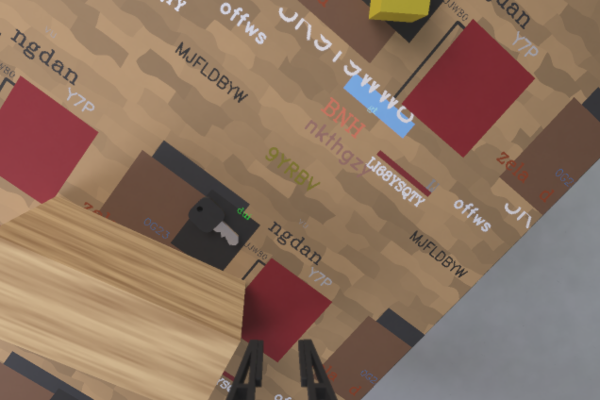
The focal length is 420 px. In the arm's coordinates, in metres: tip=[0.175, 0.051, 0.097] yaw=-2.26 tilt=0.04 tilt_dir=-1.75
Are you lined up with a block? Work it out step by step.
Block: at (108, 303)
Where the gripper would land: (273, 242)
Gap right in the image ≈ -0.087 m
Gap up in the image ≈ -0.004 m
Image right, in the arm's axes = (cos(yaw), sin(yaw)) = (cos(-2.26), sin(-2.26)) = (-0.636, -0.772)
Image up, in the arm's axes = (-sin(yaw), cos(yaw)) = (0.772, -0.636)
Move = gap right · image right + gap up · image up = -0.087 · (-0.636, -0.772) + (-0.004) · (0.772, -0.636) = (0.052, 0.070) m
Goal = tip + move = (0.175, 0.051) + (0.052, 0.070) = (0.227, 0.121) m
Length of the move = √(0.052² + 0.070²) = 0.087 m
Lined up (within 0.02 m)? 0.087 ≥ 0.02, so no
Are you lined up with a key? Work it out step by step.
Key: at (211, 219)
Where the gripper would land: (273, 242)
Gap right in the image ≈ -0.040 m
Gap up in the image ≈ 0.019 m
Image right, in the arm's axes = (cos(yaw), sin(yaw)) = (cos(-2.26), sin(-2.26)) = (-0.636, -0.772)
Image up, in the arm's axes = (-sin(yaw), cos(yaw)) = (0.772, -0.636)
Move = gap right · image right + gap up · image up = -0.040 · (-0.636, -0.772) + 0.019 · (0.772, -0.636) = (0.040, 0.019) m
Goal = tip + move = (0.175, 0.051) + (0.040, 0.019) = (0.215, 0.070) m
Length of the move = √(0.040² + 0.019²) = 0.044 m
Lined up (within 0.02 m)? 0.044 ≥ 0.02, so no
